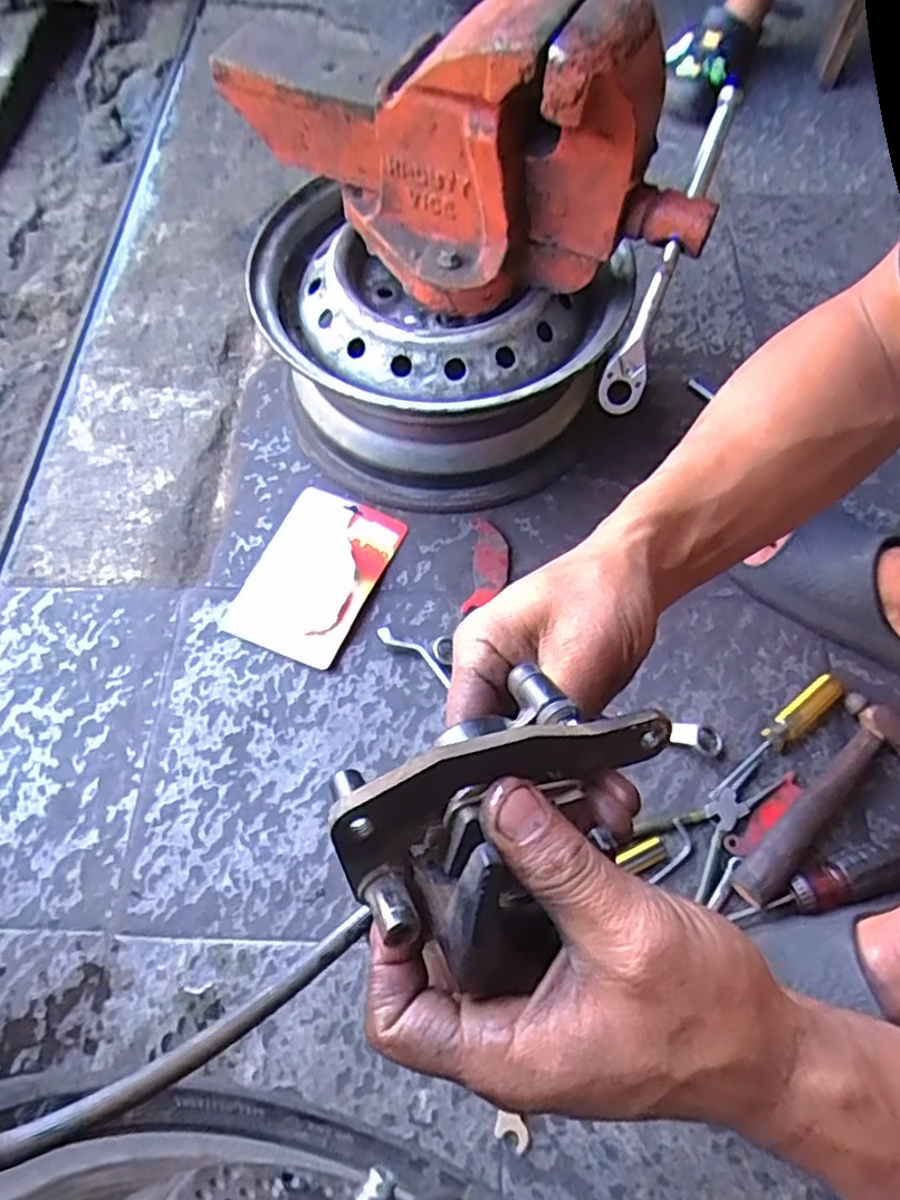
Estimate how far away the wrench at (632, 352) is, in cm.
59.2
